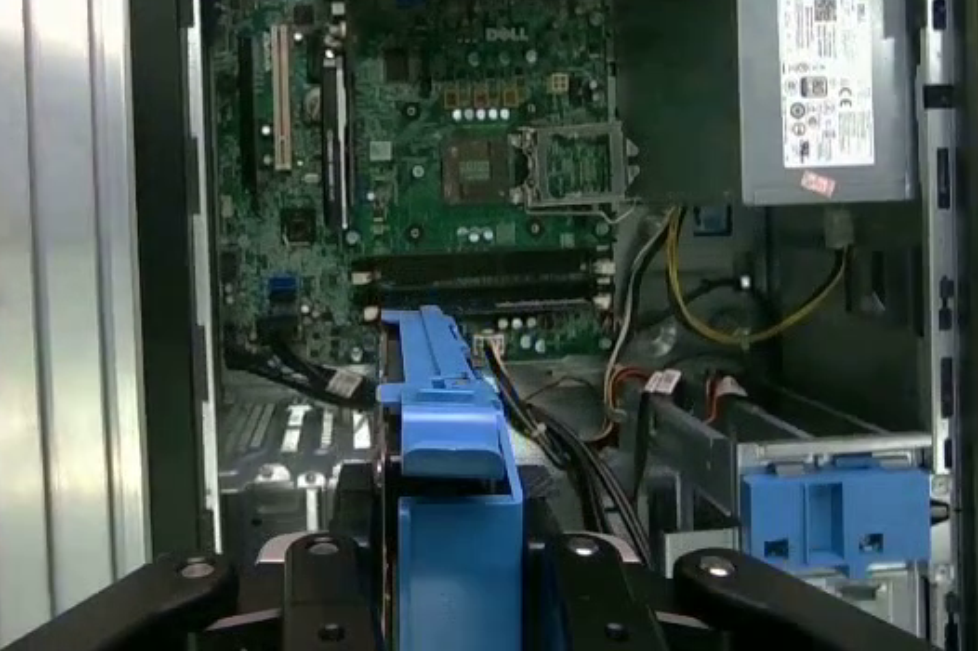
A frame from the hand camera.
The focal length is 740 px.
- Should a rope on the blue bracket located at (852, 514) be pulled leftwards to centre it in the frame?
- yes
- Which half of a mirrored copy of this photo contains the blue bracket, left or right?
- left
